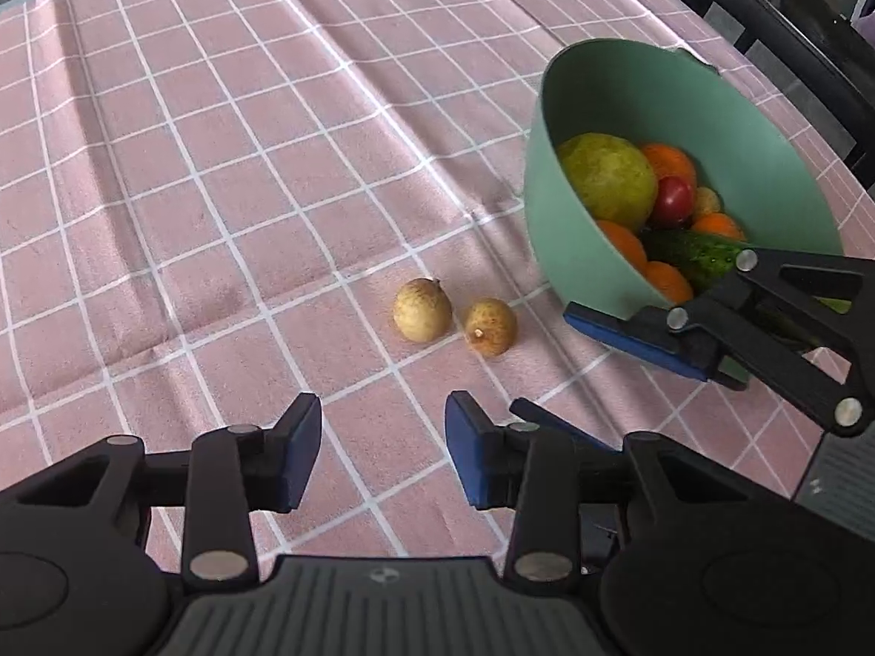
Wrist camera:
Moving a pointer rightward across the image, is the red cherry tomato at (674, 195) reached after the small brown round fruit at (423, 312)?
Yes.

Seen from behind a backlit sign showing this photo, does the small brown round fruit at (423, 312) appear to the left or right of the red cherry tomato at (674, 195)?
Right.

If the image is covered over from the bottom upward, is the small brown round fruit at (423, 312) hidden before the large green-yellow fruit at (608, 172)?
Yes.

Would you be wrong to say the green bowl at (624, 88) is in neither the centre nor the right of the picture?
Yes.

